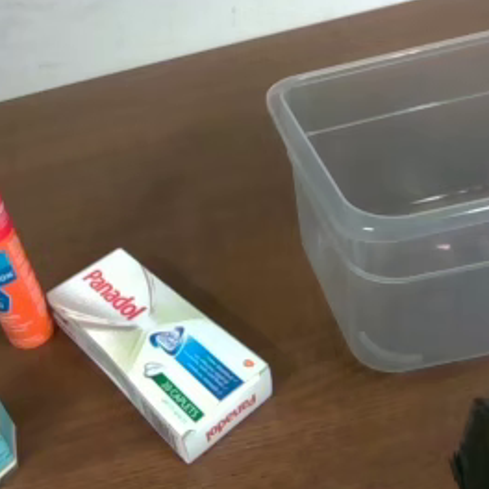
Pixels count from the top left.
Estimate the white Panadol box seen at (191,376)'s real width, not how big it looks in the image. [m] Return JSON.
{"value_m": 0.051}
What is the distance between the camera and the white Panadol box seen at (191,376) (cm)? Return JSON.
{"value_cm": 26.7}
